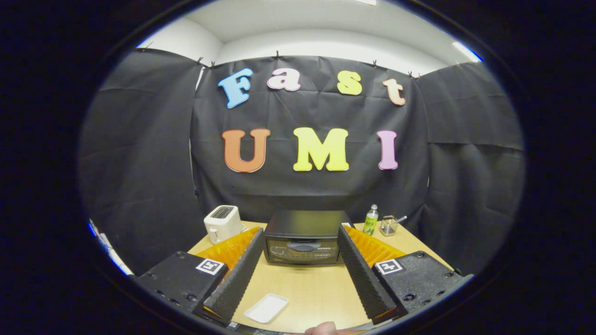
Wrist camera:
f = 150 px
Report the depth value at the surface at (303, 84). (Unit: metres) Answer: 0.89 metres
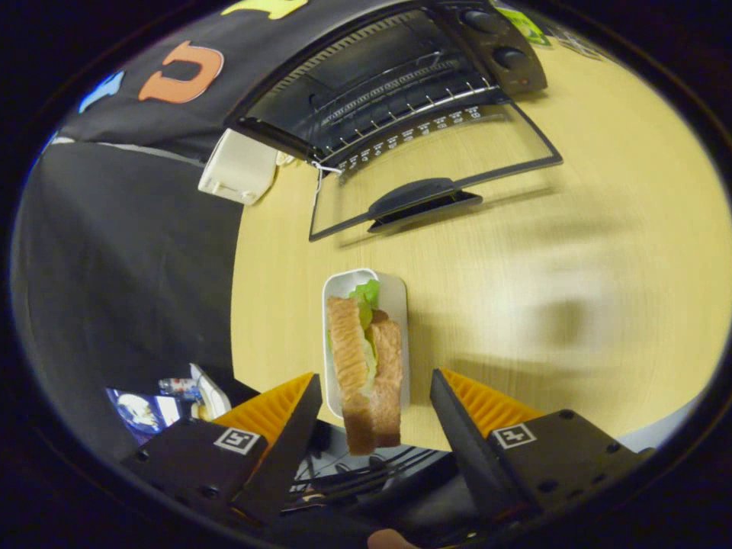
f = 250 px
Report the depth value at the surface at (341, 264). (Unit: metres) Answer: 0.29 metres
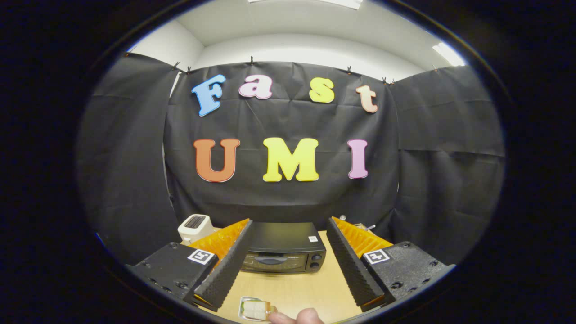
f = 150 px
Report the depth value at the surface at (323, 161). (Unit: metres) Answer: 0.92 metres
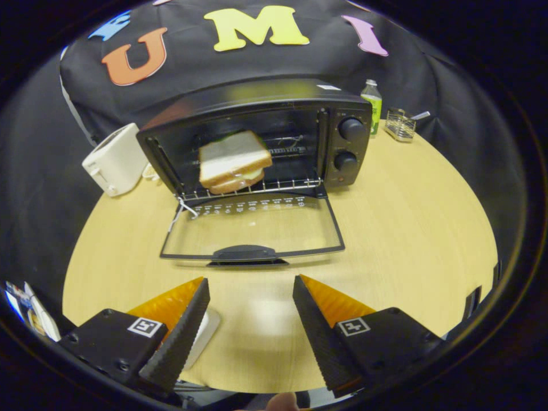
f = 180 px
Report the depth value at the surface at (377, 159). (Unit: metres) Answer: 0.39 metres
